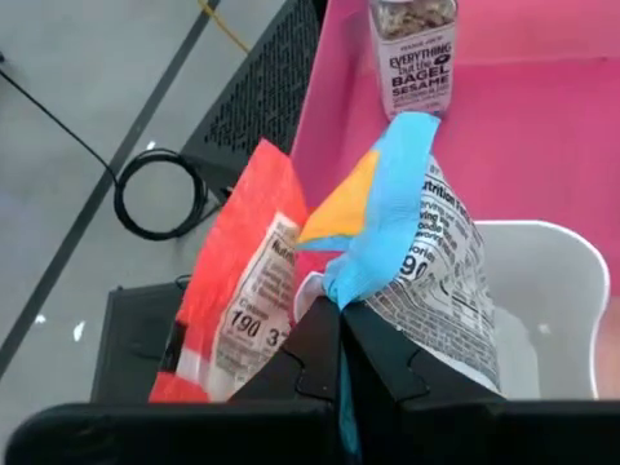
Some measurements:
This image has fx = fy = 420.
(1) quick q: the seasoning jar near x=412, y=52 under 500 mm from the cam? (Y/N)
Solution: Y.
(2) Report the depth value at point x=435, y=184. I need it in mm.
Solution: 118 mm.
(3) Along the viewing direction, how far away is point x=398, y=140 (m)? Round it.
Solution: 0.12 m.
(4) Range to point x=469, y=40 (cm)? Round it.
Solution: 29 cm.
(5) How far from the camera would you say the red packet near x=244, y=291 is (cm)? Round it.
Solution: 12 cm.
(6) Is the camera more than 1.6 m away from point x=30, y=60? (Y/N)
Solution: Y.
